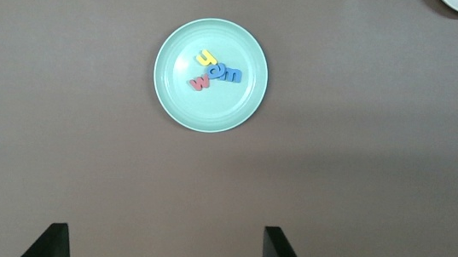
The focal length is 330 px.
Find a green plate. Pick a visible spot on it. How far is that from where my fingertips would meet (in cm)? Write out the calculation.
Where the fingertips would meet: pixel (167, 242), depth ≈ 16.4 cm
Green plate: pixel (217, 107), depth ≈ 60.6 cm
Forward = object depth - fingertip depth = 60.6 - 16.4 = 44.2 cm
Right of the fingertips ≈ 6.5 cm
Down from the fingertips ≈ -8.1 cm
Total distance = √(forward² + right² + down²) = √(44.2² + 6.5² + (-8.1)²) = 45.4 cm
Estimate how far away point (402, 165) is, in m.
0.62
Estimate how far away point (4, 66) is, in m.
0.62
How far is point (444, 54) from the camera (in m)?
0.59
